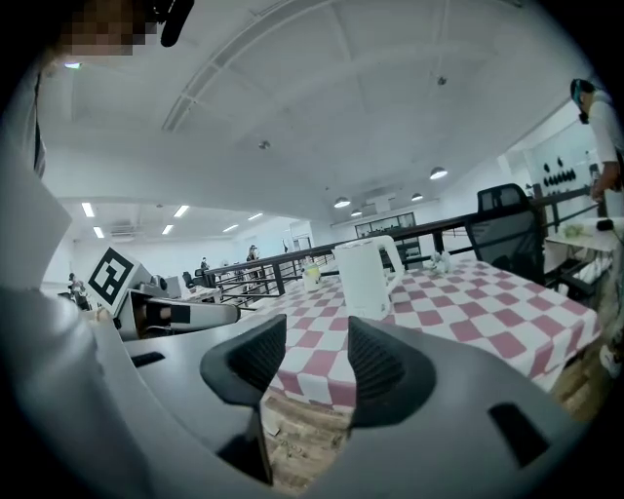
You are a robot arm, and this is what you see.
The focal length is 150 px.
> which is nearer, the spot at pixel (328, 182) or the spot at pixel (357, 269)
the spot at pixel (357, 269)
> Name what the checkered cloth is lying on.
The checkered cloth is on a table.
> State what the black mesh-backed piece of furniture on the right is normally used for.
It is a chair, used for sitting on.
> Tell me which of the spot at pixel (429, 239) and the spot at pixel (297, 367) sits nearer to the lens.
the spot at pixel (297, 367)
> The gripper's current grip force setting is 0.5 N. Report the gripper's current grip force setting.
0.5 N
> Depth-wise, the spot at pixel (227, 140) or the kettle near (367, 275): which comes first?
the kettle near (367, 275)
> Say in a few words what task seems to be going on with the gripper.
Reaching for a white kettle
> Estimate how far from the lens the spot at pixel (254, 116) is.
roughly 2.06 m
